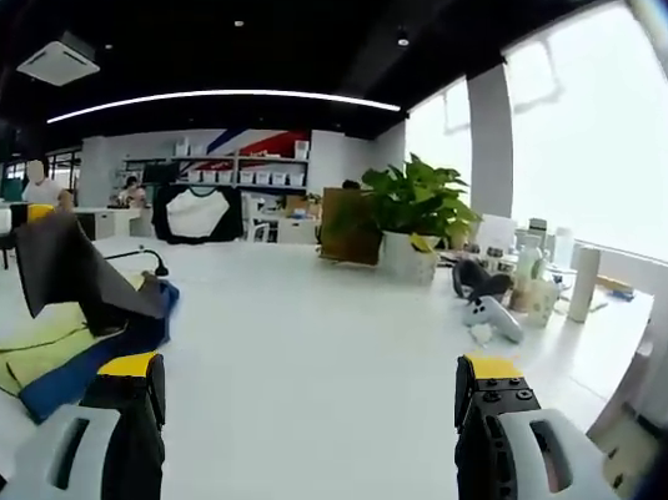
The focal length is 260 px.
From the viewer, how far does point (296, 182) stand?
16.649 ft

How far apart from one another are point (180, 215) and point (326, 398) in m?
1.184

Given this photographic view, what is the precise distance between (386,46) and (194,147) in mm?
4359

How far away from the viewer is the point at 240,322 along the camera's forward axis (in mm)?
390

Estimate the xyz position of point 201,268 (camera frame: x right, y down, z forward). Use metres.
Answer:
(-0.360, 0.054, 0.656)

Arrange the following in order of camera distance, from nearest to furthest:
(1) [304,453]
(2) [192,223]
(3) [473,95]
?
(1) [304,453] → (2) [192,223] → (3) [473,95]

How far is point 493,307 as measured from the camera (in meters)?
0.402

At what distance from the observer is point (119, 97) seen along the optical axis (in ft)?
9.448

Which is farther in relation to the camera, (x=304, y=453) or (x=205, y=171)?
(x=205, y=171)

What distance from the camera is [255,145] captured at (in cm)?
497.9

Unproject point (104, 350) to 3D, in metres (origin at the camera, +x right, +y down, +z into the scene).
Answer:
(-0.272, 0.128, 0.209)

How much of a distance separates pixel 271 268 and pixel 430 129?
357.3 cm

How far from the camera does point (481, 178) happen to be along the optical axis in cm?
236.1

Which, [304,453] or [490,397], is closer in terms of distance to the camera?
[490,397]

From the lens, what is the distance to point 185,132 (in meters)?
4.685

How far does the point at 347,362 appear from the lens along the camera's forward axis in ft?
1.033

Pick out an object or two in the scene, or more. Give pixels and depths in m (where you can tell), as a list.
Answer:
- long white table (326, 353): 0.333 m
- potted plant (412, 222): 0.703 m
- person (39, 185)

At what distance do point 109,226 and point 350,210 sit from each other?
11.177 feet
